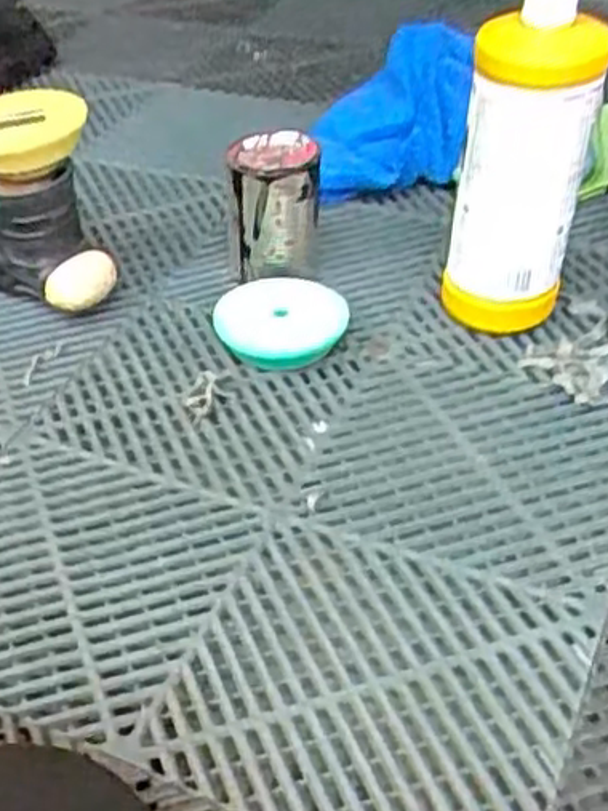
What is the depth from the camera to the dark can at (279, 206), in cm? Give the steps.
Opposite edges: (272, 131), (279, 278)
Real span across the view ≈ 11.8 cm
Apparent span = √((279 - 272)² + (278 - 131)²) = 147 px
Focal length ≈ 990 px
Depth = focal length · real span / apparent span = 990 · 11.8 / 147 = 79.5 cm
